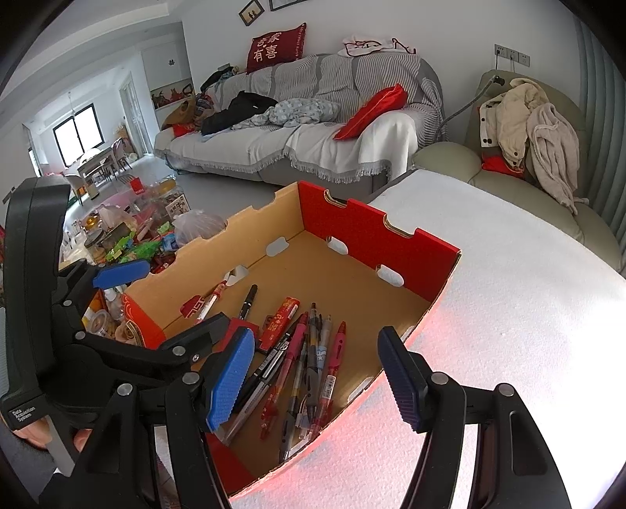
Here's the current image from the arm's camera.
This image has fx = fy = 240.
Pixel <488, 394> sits 6.5cm from the camera.
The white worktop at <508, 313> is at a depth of 23.4cm.
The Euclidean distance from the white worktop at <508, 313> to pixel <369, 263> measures 20.6cm.
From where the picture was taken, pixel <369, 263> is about 31.1cm away.
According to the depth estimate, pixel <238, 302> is 29.4cm from the camera.
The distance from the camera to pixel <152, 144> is 320.6cm.
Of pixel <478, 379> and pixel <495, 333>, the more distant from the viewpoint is pixel <495, 333>.
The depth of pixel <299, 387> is 20.8cm.
